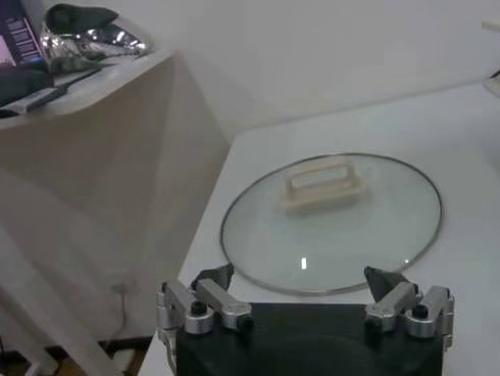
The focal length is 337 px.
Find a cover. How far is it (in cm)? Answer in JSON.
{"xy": [331, 221], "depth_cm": 42.0}
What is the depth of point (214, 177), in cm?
82.9
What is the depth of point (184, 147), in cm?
78.9
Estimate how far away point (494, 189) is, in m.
0.401
